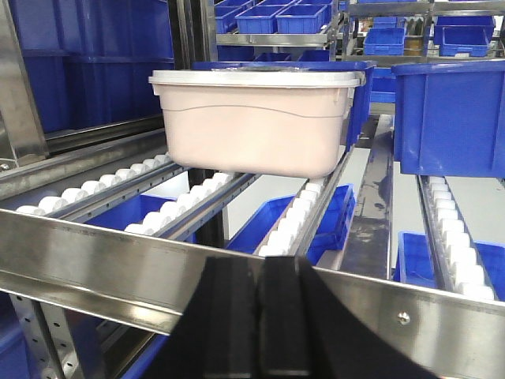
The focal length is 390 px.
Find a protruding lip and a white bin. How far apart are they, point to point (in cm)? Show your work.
Protruding lip: at (252, 78), depth ≈ 52.0 cm
White bin: at (256, 119), depth ≈ 55.0 cm
Difference across the image ≈ 5.0 cm
Depth difference = 55.0 - 52.0 = 3.0 cm
Distance = sqrt(difference across the image^2 + depth difference^2) = sqrt(5.0^2 + 3.0^2) = 5.8 cm
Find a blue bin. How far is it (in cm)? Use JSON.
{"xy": [454, 119], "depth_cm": 57.4}
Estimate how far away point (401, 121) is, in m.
0.613
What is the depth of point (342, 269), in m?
0.297
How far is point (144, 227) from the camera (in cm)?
44.0
